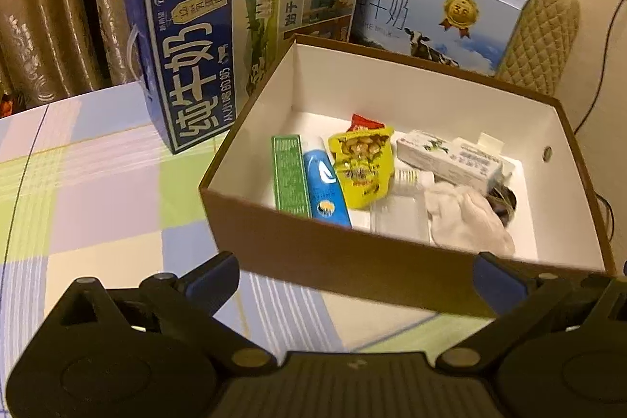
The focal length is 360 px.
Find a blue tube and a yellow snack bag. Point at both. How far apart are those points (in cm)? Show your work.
Blue tube: at (326, 197), depth ≈ 37.5 cm
Yellow snack bag: at (364, 163), depth ≈ 39.4 cm
Offset in the image plane ≈ 5.4 cm
Depth offset = 39.4 - 37.5 = 1.9 cm
Distance = √(offset in the image plane² + depth offset²) = √(5.4² + 1.9²) = 5.7 cm
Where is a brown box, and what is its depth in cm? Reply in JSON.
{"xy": [321, 82], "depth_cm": 44.3}
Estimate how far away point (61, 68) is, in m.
1.04
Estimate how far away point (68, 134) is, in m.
0.38
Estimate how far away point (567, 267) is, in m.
0.23
